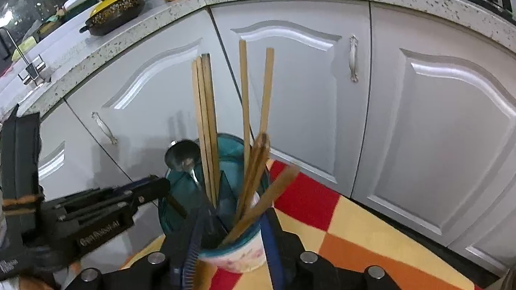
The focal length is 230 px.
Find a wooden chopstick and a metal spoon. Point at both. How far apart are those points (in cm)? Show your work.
Wooden chopstick: at (269, 64), depth ≈ 16.2 cm
Metal spoon: at (181, 157), depth ≈ 24.0 cm
Difference across the image ≈ 10.8 cm
Depth difference = 24.0 − 16.2 = 7.8 cm
Straight-line distance = √(difference across the image² + depth difference²) = √(10.8² + 7.8²) = 13.3 cm
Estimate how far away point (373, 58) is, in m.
0.356
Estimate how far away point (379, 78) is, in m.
0.377
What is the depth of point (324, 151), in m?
0.681
